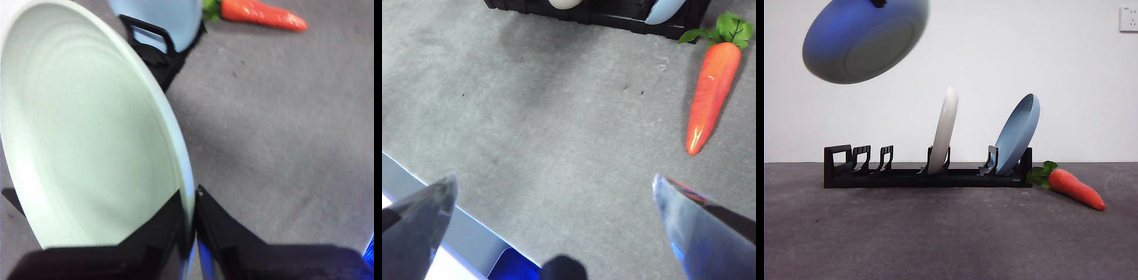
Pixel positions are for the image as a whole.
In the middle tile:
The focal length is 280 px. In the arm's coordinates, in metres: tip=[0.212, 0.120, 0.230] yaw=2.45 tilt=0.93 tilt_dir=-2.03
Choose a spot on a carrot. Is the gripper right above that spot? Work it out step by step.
Carrot: at (710, 96)
Where the gripper would land: (612, 246)
Gap right in the image: about 0.127 m
Gap up in the image: about 0.151 m
Image right, in the arm's axes = (cos(yaw), sin(yaw)) = (cos(2.45), sin(2.45)) = (-0.770, 0.638)
Image up, in the arm's axes = (-sin(yaw), cos(yaw)) = (-0.638, -0.770)
Move = gap right * image right + gap up * image up = 0.127 * (-0.770, 0.638) + 0.151 * (-0.638, -0.770) = (-0.194, -0.035) m
Target = tip + move = (0.212, 0.120) + (-0.194, -0.035) = (0.018, 0.085) m
Distance to move = sqrt((-0.194)^2 + (-0.035)^2) = 0.197 m
Lined up (within 0.02 m)? 0.197 >= 0.02, so no
